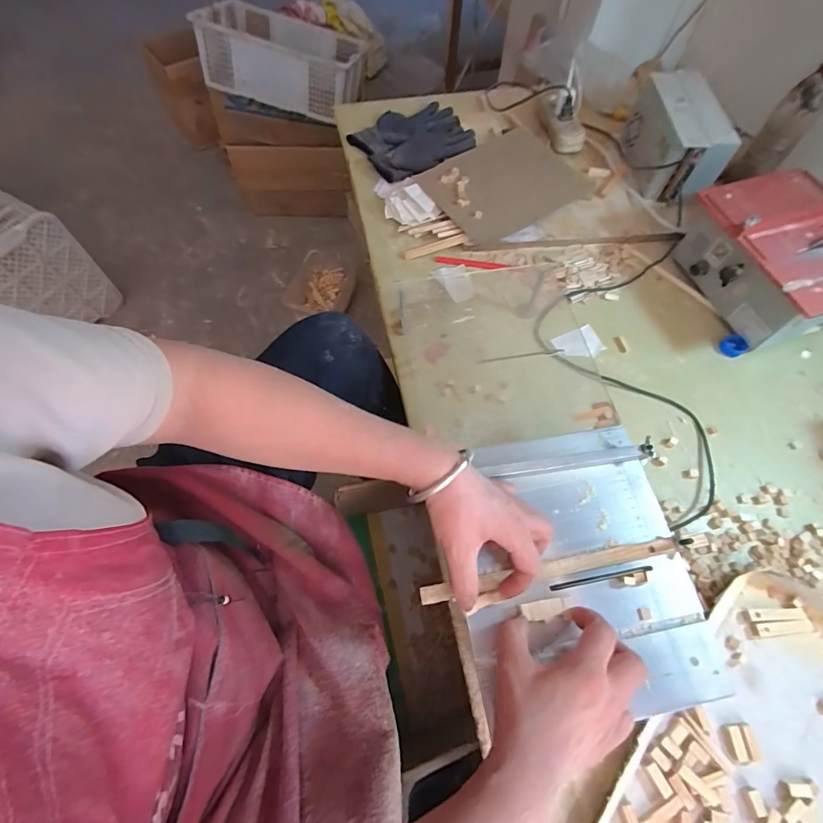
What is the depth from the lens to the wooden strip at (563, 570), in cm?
40.9
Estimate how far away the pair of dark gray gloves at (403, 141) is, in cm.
78.7
